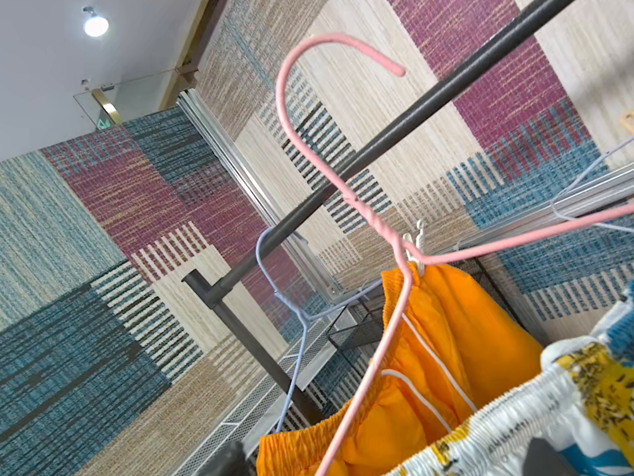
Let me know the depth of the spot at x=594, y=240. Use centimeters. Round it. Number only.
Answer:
50
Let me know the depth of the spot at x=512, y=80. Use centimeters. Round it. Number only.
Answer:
47
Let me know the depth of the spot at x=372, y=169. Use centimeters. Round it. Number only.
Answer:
69
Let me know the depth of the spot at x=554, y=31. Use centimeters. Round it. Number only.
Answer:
42
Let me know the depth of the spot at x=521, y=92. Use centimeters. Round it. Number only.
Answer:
47
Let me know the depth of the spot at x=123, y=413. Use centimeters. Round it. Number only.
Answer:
68
